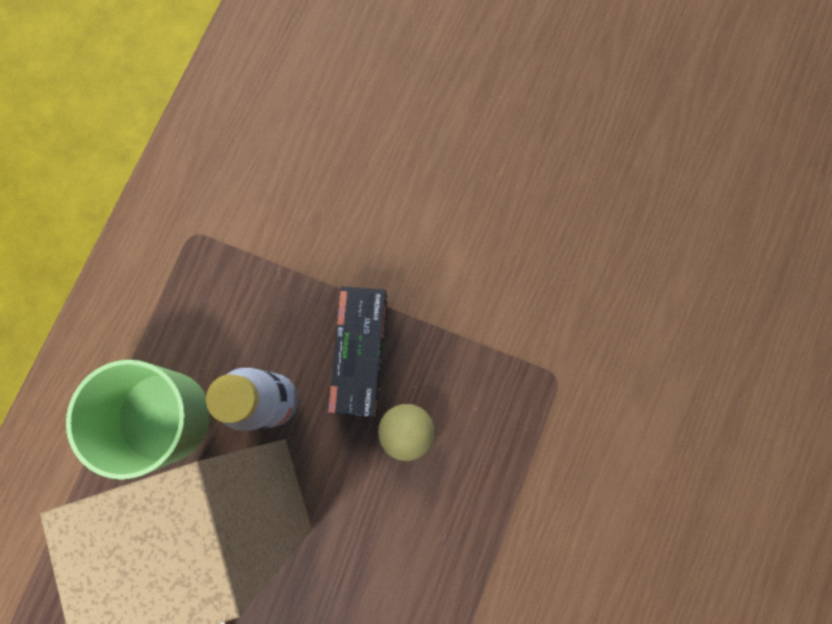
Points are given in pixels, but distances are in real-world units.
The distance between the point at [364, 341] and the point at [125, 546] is 231 mm.
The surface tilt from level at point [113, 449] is 87 degrees.
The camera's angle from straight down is 8 degrees.
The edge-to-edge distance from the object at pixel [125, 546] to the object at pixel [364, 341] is 43 mm.
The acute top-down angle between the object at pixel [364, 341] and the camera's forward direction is 5 degrees.
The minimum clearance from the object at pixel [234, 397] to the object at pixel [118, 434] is 24 mm.
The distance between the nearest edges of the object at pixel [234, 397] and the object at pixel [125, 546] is 12 mm.
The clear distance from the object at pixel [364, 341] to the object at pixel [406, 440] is 5 mm.
